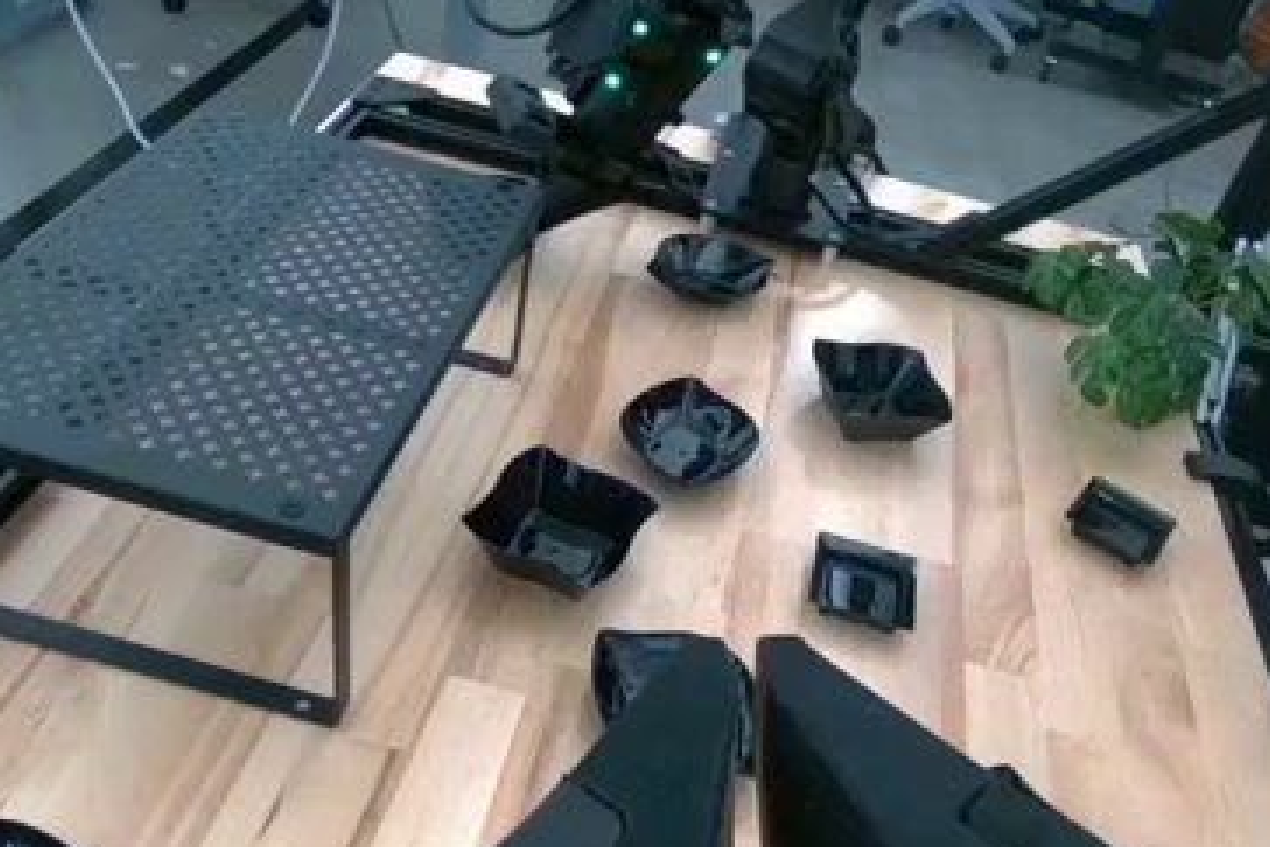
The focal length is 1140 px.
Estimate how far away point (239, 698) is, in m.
0.538
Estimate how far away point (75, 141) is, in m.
2.433
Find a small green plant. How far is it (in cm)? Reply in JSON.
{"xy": [1145, 351], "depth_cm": 79.9}
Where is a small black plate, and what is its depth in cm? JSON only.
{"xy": [561, 512], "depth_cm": 64.1}
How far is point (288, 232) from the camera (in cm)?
58.9
